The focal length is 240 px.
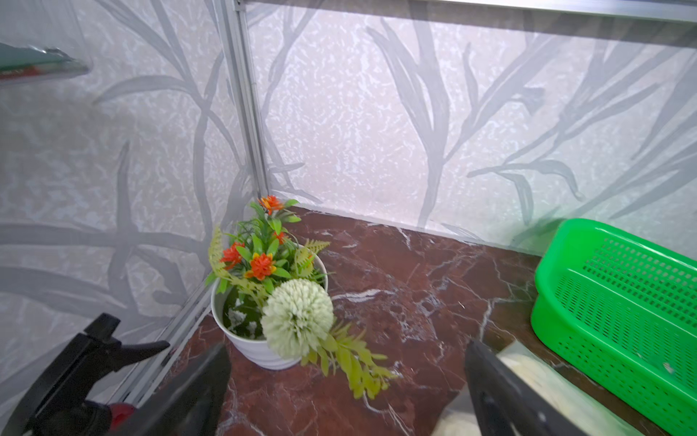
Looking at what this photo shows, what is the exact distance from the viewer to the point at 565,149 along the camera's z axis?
1.395ft

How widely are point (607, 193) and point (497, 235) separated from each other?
19.2cm

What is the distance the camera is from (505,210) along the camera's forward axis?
1.676 ft

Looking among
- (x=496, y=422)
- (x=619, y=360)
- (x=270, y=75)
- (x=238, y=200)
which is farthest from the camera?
(x=238, y=200)

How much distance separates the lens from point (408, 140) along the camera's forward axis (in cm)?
47.6

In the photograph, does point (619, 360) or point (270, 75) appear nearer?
point (619, 360)

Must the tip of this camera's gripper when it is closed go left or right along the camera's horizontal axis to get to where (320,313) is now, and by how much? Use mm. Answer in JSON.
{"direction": "left", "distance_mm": 24}

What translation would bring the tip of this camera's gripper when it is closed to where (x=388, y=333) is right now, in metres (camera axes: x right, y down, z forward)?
(0.062, 0.115, 0.275)

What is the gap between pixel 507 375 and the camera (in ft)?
0.241

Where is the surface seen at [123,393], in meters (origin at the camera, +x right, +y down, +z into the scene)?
(-0.272, 0.201, 0.295)

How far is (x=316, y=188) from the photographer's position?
58.5cm

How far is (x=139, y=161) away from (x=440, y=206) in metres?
0.528

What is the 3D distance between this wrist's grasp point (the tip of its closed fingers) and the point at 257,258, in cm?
18.3

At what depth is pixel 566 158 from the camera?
0.432 m

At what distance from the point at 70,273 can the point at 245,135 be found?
33.7 centimetres

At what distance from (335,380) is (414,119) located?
41.5 cm

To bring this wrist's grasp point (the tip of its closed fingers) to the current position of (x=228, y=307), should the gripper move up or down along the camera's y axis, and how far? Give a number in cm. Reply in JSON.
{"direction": "down", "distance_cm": 4.9}

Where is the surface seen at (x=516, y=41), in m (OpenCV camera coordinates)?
(0.249, -0.240, 0.359)

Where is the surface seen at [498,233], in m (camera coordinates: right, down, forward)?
(0.335, 0.035, 0.543)

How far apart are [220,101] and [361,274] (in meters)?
0.385

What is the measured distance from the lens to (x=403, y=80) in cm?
41.8

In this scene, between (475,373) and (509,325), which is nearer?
(475,373)

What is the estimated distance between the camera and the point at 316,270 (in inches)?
12.20

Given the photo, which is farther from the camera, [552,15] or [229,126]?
[229,126]

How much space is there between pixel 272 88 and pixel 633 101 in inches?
23.26

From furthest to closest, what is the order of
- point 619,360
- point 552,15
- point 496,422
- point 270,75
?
point 270,75
point 552,15
point 619,360
point 496,422

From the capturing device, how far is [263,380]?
1.031 ft
